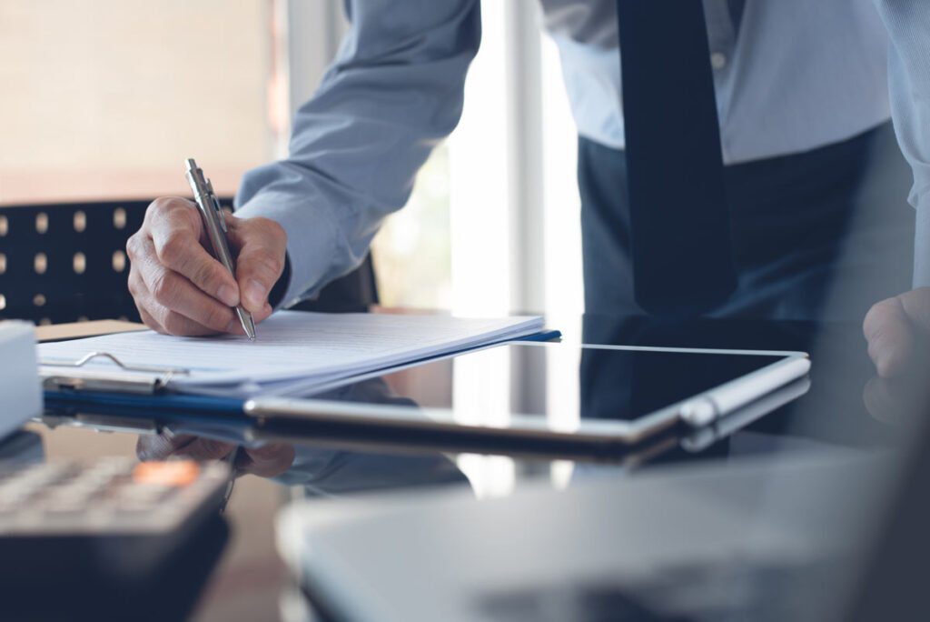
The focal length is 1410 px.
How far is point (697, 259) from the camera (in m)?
1.07
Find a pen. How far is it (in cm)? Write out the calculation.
Position in the image: (217, 232)
Edge pixels: (191, 157), (254, 340)
Size in pixels = √((254 - 191)² + (340 - 157)²) = 194 px
True size ≈ 13.6 cm
Distance = focal length · true size / size in pixels = 1410 · 13.6 / 194 = 98.8 cm
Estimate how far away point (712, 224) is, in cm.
108.0
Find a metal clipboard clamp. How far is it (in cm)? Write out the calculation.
Position in the image: (106, 376)
Edge pixels: (39, 375), (186, 375)
Size in pixels = 186 - 39 = 147 px
True size ≈ 8.4 cm
Distance = focal length · true size / size in pixels = 1410 · 8.4 / 147 = 80.6 cm
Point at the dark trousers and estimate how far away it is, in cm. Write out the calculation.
Position in the image: (774, 230)
Edge pixels: (584, 235), (914, 225)
Size in pixels = √((914 - 584)² + (235 - 225)²) = 330 px
True size ≈ 31.5 cm
Distance = focal length · true size / size in pixels = 1410 · 31.5 / 330 = 134.6 cm
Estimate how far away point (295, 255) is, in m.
1.14
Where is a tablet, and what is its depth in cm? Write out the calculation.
Position in the image: (552, 393)
Edge pixels: (245, 406), (808, 370)
Size in pixels = √((808 - 245)² + (406 - 370)²) = 564 px
True size ≈ 30.2 cm
Distance = focal length · true size / size in pixels = 1410 · 30.2 / 564 = 75.5 cm
